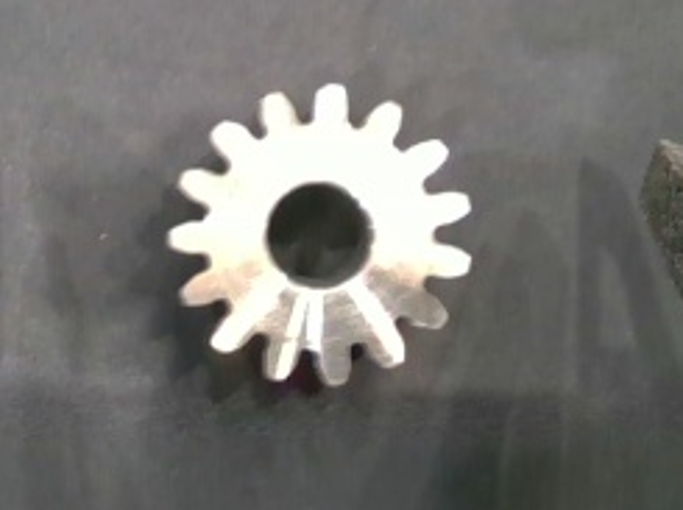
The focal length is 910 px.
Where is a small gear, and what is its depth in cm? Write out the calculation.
Location: (291, 285)
Opposite edges: (192, 276), (443, 193)
Size in pixels = sqrt((443 - 192)^2 + (276 - 193)^2) = 264 px
True size ≈ 3.7 cm
Depth = focal length * true size / size in pixels = 910 * 3.7 / 264 = 12.8 cm
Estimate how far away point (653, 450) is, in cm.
15.1
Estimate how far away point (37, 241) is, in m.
0.158
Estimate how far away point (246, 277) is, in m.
0.129
